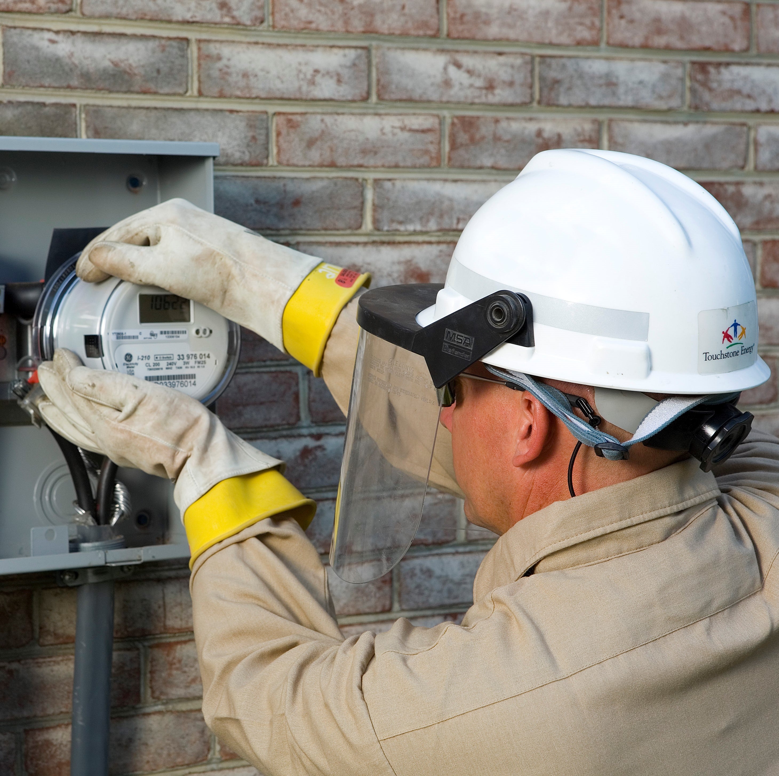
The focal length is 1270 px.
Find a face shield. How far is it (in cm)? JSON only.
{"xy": [405, 414], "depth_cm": 110.5}
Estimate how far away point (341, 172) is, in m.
1.361
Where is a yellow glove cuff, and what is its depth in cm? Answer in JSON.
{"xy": [243, 507], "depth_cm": 110.2}
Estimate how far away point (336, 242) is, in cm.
137.2
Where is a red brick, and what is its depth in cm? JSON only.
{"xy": [187, 127], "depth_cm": 129.7}
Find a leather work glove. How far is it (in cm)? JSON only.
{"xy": [227, 274], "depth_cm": 119.0}
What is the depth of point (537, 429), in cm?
99.0
